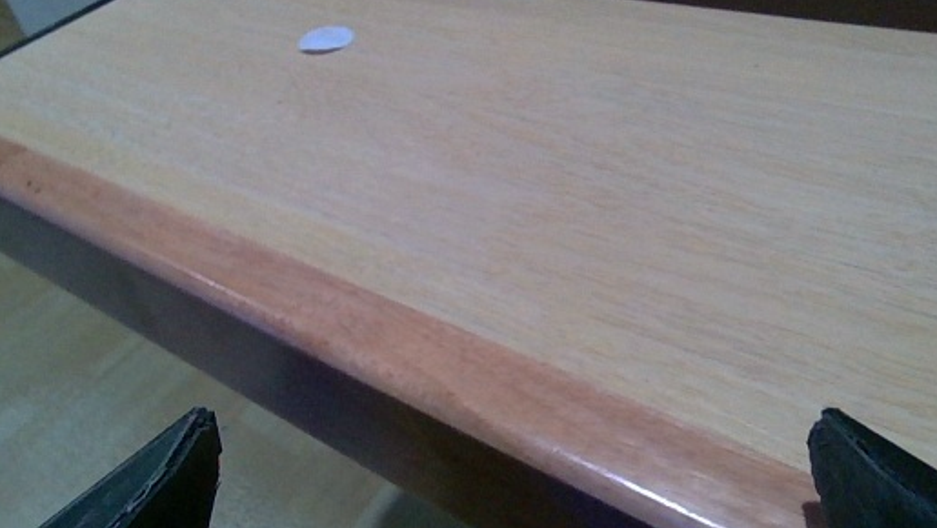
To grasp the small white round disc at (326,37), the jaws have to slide left.
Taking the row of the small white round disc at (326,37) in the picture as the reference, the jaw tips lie below it.
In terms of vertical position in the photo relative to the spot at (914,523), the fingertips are further up.
